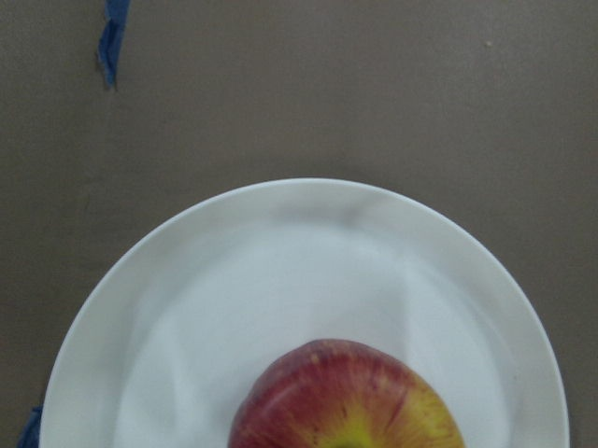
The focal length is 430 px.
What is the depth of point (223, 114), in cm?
18.4
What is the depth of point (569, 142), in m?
0.191
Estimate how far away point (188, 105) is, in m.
0.183
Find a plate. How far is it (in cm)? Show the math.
Pixel: (281, 271)
Endpoints: (78, 313), (534, 313)
Size in the image = 534 − 78 = 456 px
Actual size ≈ 16.7 cm
Distance = focal length × actual size ÷ size in the image = 430 × 16.7 ÷ 456 = 15.7 cm
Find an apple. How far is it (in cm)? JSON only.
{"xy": [345, 402], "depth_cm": 13.3}
